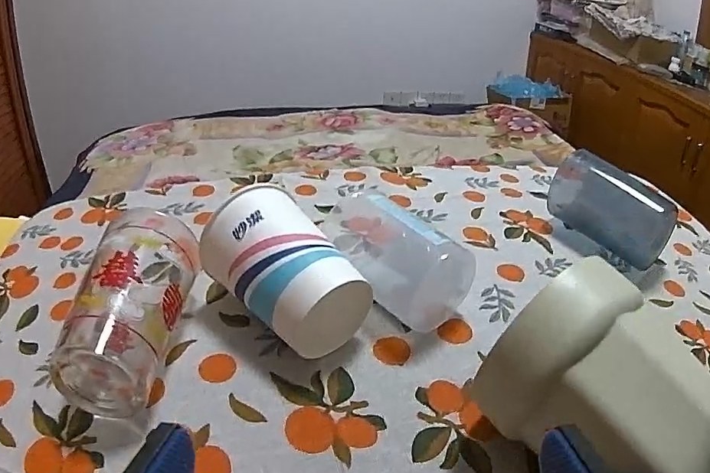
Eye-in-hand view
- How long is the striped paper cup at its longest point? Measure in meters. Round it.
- 0.10 meters.
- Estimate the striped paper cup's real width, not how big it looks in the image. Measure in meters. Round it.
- 0.05 meters.
